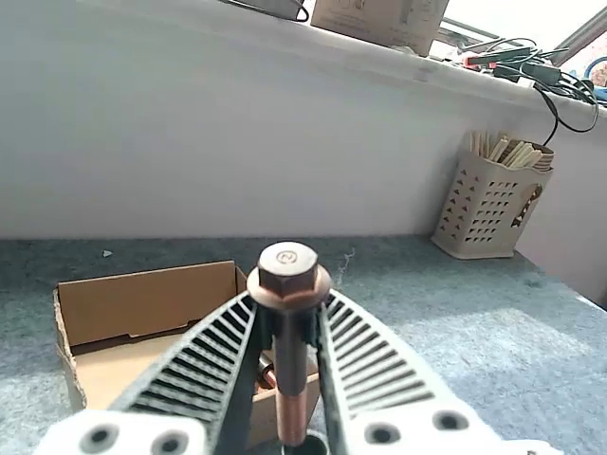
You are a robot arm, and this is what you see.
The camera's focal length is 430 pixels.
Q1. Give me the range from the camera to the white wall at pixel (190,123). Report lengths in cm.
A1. ~46.7 centimetres.

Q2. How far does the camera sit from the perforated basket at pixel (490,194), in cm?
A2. ~63.5 centimetres.

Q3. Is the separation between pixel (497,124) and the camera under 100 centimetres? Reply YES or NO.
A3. YES.

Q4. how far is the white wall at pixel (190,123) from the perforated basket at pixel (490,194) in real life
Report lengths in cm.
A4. ~43.9 centimetres.

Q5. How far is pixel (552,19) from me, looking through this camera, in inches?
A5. ~44.3 inches.

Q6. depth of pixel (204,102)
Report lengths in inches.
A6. ~18.2 inches.

